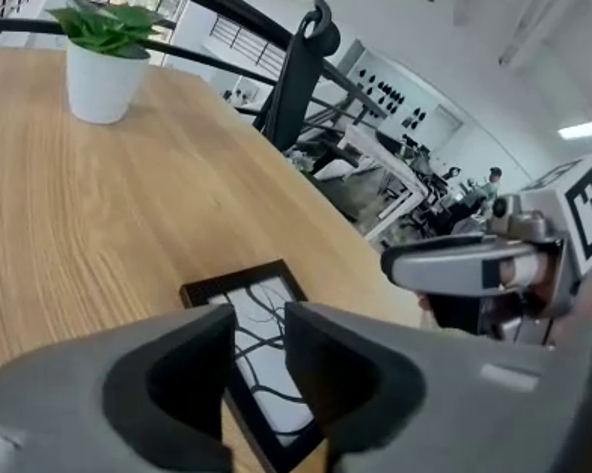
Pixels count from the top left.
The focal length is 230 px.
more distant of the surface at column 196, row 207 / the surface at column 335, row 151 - The surface at column 335, row 151
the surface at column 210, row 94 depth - 47.0 cm
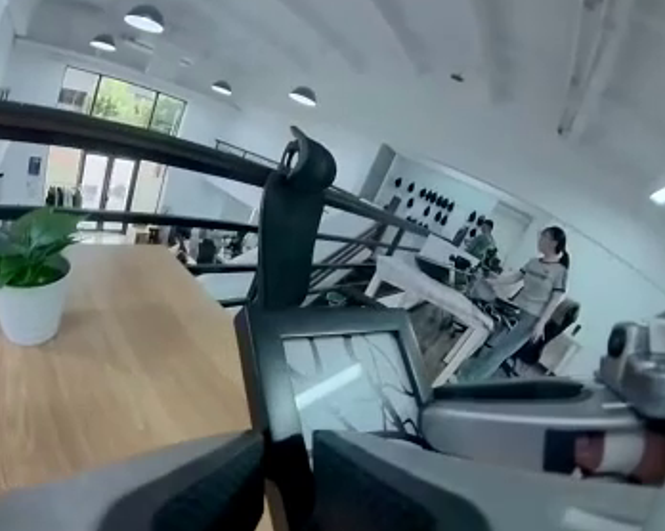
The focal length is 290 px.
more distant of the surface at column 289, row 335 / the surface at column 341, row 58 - The surface at column 341, row 58
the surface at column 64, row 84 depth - 383.3 cm
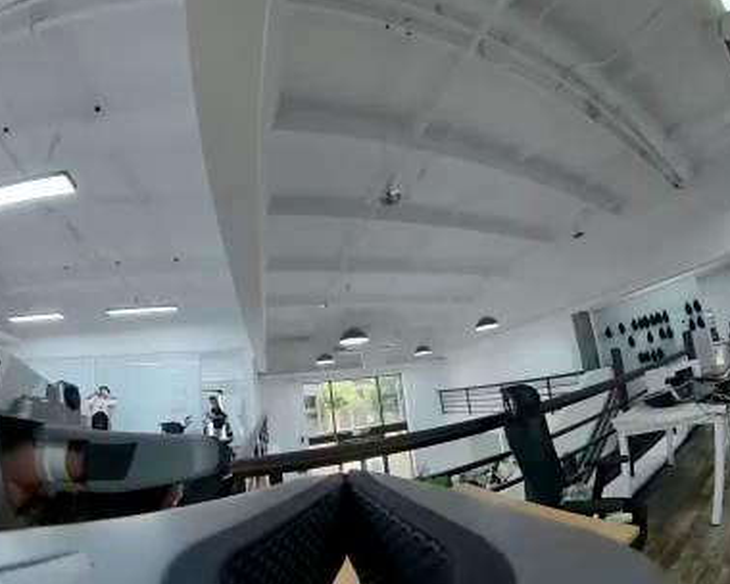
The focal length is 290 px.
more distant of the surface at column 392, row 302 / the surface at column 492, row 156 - The surface at column 392, row 302
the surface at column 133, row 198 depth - 290.9 cm
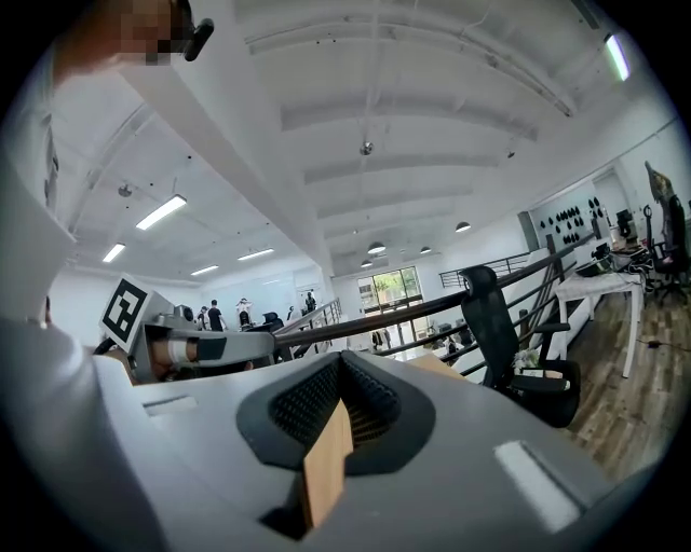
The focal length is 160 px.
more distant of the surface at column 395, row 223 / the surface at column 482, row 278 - The surface at column 395, row 223
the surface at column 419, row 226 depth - 622.3 cm
